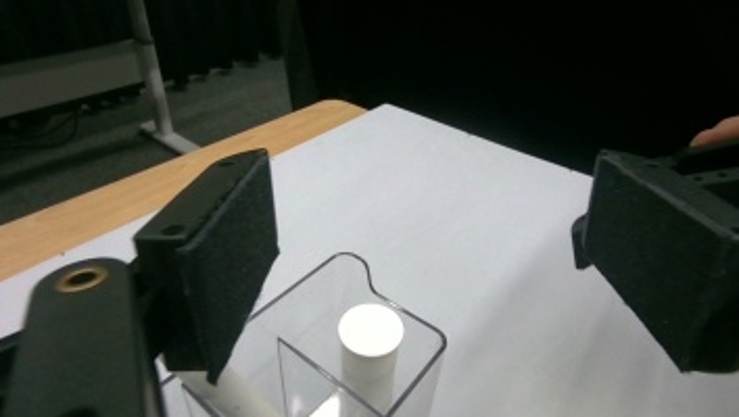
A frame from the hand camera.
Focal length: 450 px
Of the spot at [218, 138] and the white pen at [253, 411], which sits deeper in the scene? The spot at [218, 138]
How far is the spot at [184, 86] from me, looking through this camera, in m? Roughly 2.220 m
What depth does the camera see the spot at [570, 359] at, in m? Roughly 0.283 m
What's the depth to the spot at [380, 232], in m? Roughly 0.383 m
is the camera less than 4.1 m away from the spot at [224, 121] Yep
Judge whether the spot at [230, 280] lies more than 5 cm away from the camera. Yep
